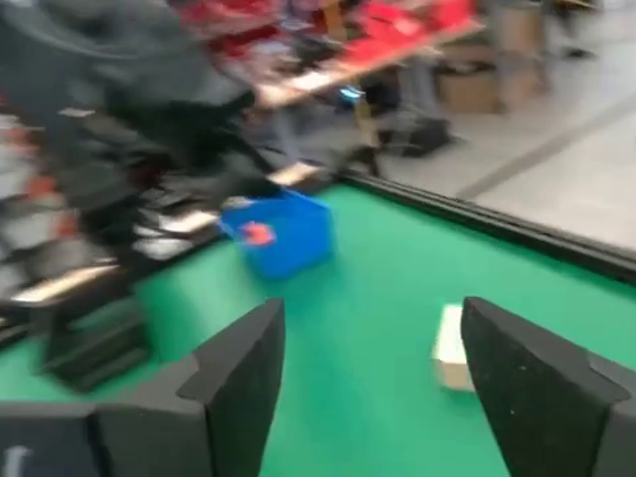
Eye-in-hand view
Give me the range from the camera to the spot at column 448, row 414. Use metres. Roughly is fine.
That's 0.29 metres.
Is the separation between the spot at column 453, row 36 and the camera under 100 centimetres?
No
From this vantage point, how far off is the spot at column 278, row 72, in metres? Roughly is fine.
That's 2.12 metres.
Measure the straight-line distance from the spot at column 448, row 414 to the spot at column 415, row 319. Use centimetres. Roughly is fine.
My estimate is 10 centimetres.
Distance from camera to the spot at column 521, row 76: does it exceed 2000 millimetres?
Yes
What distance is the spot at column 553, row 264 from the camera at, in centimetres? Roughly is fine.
The spot at column 553, row 264 sits about 39 centimetres away.
